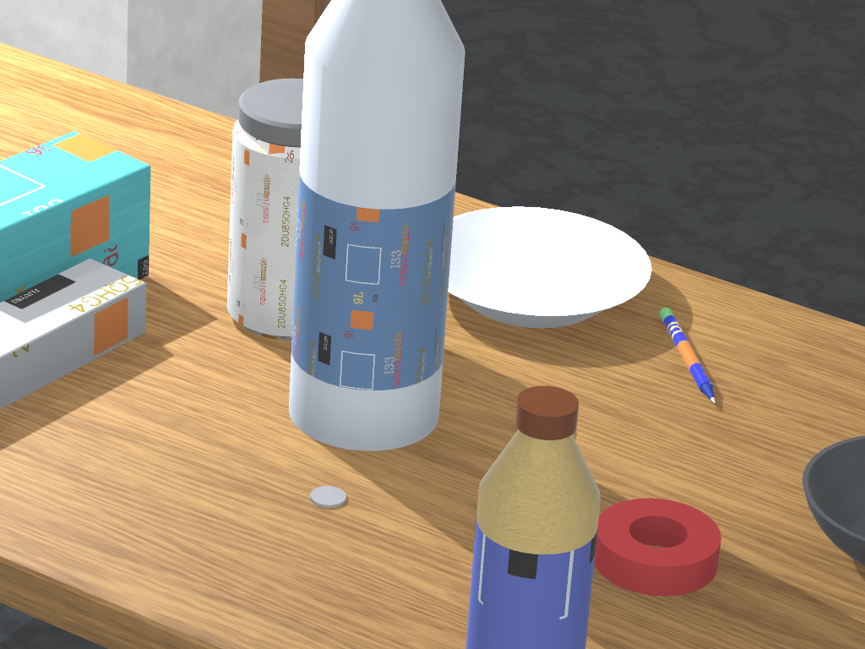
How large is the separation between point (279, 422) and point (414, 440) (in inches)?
3.14

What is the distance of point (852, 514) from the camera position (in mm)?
1761

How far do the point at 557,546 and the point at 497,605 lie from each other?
47mm

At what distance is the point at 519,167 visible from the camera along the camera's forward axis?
13.078 ft

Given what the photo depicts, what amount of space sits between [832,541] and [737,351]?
245mm

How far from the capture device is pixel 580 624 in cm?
156.6

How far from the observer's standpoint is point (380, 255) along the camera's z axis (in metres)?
1.742

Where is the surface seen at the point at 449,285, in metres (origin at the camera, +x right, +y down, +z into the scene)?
(0.011, -0.024, 1.958)

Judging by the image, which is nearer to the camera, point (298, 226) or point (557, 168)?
point (298, 226)

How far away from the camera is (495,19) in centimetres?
439.7

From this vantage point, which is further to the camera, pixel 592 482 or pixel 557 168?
pixel 557 168

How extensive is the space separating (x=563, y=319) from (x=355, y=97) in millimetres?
283

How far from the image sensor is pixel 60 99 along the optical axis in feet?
7.193

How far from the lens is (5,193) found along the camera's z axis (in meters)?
1.888

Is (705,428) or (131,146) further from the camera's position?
(131,146)

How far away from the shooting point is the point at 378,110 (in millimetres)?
1700

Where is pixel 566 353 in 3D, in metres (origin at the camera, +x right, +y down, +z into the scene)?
(0.082, 0.018, 1.918)
